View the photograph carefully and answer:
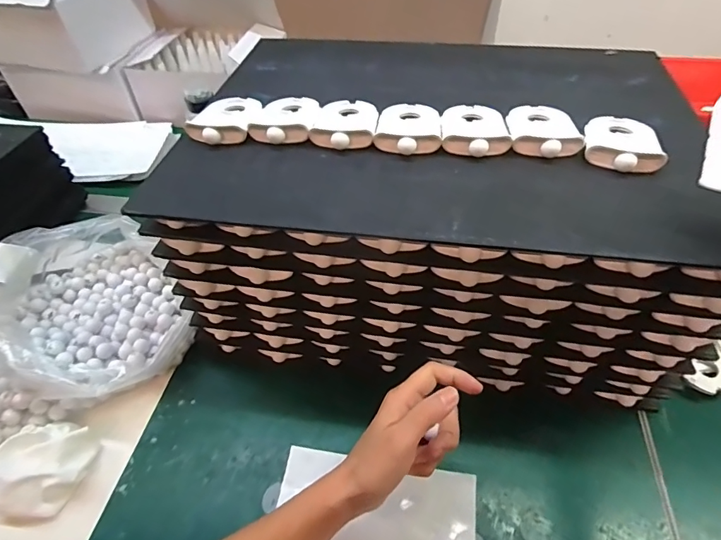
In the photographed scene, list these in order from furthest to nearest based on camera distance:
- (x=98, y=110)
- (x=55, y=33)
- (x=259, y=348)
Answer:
(x=98, y=110), (x=55, y=33), (x=259, y=348)

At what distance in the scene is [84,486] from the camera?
410 mm

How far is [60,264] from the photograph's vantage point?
56.7 centimetres

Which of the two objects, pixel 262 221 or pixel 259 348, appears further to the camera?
pixel 259 348

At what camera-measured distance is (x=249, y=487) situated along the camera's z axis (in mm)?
418

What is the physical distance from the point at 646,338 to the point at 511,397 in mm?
139

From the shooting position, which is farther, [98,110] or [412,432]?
[98,110]

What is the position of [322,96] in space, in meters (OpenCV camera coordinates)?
(-0.039, -0.180, 0.473)

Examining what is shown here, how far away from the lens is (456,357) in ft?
1.448

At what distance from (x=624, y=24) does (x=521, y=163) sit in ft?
3.502

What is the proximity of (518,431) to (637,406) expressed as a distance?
124 millimetres

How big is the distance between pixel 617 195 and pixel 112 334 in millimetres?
515

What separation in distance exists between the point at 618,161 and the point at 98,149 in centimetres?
78.7

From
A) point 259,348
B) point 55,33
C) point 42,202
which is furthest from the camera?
point 55,33

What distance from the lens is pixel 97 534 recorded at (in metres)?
0.389

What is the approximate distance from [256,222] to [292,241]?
0.040m

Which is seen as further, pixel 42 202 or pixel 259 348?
pixel 42 202

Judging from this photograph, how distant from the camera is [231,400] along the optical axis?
1.572ft

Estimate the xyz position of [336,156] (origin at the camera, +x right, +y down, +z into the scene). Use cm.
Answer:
(-2.1, -10.0, 40.2)

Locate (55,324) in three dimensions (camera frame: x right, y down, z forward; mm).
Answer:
(-344, 62, 513)

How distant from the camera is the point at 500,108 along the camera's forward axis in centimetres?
44.3

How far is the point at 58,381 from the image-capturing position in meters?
0.429

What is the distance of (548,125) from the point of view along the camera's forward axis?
41.4 centimetres
